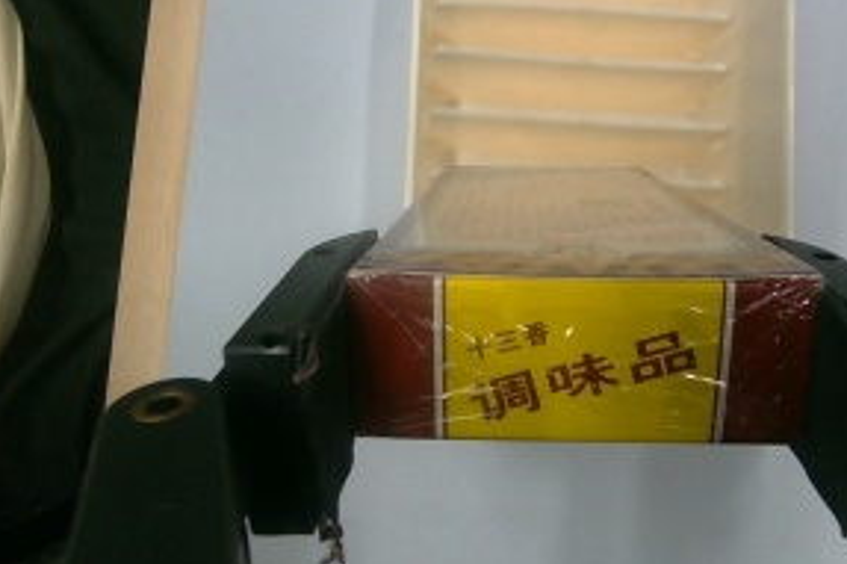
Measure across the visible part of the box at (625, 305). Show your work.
True span: about 5.7 cm
Endpoints: (352, 305), (816, 305)
Span in pixels = 816 - 352 = 464 px
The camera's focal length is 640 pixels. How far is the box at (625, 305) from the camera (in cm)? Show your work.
Depth = focal length * true span / span in pixels = 640 * 5.7 / 464 = 7.9 cm
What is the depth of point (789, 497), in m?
0.319
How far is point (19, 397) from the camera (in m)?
0.345
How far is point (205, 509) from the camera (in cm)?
5.4
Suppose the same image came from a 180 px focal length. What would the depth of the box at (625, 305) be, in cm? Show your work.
Depth = focal length * true span / span in pixels = 180 * 5.7 / 464 = 2.2 cm
